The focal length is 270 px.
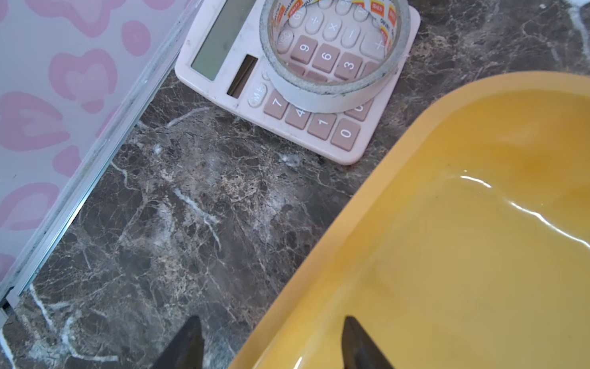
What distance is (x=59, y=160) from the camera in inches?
10.37

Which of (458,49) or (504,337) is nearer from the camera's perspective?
(504,337)

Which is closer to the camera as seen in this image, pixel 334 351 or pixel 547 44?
pixel 334 351

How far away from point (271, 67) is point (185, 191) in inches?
4.34

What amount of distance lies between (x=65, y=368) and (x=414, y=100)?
1.033 ft

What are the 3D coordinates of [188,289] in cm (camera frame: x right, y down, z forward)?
(-7.7, 7.0, 18.8)

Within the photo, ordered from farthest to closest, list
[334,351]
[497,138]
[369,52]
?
[369,52], [334,351], [497,138]

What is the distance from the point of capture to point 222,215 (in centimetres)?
19.7

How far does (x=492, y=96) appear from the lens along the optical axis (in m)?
0.114

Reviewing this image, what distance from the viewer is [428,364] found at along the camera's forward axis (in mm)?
154

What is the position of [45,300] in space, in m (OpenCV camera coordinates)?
(-0.205, 0.089, 0.203)

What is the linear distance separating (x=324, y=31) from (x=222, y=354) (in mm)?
219

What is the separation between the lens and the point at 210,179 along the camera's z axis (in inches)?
8.06

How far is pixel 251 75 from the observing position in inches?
7.50

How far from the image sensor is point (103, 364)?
0.185m

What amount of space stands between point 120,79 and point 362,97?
10.52 inches

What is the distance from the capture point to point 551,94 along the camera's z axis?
0.111 m

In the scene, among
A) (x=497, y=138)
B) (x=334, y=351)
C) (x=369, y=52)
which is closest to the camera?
(x=497, y=138)

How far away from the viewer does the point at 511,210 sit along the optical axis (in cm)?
16.5

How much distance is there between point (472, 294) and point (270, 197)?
0.130m

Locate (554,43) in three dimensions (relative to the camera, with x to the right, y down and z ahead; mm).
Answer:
(167, -86, 188)

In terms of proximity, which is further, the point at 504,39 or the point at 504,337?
the point at 504,39

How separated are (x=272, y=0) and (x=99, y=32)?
0.636 ft
